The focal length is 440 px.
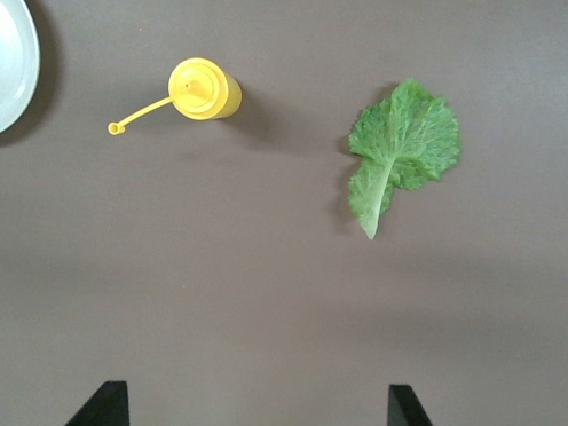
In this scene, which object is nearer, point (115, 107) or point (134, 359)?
point (115, 107)

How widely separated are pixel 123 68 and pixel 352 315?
393 mm

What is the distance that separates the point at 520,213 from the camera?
0.52 metres

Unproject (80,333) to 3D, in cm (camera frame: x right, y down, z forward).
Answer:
(-25.9, 15.4, 56.0)

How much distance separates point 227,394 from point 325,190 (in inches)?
11.81

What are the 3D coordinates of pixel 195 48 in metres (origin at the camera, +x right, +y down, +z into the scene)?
(-0.096, -0.177, 0.487)

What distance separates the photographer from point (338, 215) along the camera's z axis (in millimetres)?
526

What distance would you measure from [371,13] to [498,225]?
28.5 cm

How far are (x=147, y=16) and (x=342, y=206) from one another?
0.30m

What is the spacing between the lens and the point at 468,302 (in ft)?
1.80

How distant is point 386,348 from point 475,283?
139mm

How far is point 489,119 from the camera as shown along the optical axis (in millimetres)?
501

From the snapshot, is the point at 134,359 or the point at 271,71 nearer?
the point at 271,71

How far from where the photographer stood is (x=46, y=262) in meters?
0.54

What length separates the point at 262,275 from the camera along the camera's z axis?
1.779 feet

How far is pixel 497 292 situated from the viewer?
54.4cm

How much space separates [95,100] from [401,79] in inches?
13.37

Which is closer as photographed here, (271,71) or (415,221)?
(271,71)

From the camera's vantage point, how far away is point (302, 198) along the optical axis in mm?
522

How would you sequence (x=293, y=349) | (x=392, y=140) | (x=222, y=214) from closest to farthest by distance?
(x=392, y=140) < (x=222, y=214) < (x=293, y=349)

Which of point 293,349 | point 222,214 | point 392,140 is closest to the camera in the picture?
point 392,140

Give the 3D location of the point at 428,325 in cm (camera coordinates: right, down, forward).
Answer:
(18.5, 14.4, 55.4)

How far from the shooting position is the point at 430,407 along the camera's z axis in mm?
579
